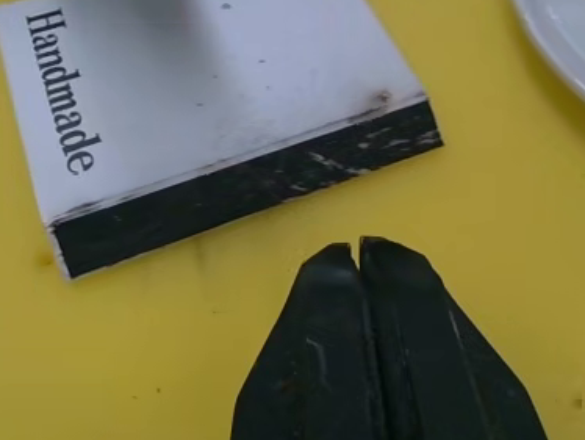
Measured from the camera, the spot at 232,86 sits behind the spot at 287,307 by 6 centimeters.
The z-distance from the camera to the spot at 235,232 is 13 centimeters.
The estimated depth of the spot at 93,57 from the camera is 14 centimeters.
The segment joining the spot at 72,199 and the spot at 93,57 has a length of 4 centimeters.
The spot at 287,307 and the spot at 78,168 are 7 centimeters apart.
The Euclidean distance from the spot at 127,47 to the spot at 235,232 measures 5 centimeters.
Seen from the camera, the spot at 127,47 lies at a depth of 14 centimeters.
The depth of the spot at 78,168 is 13 centimeters.
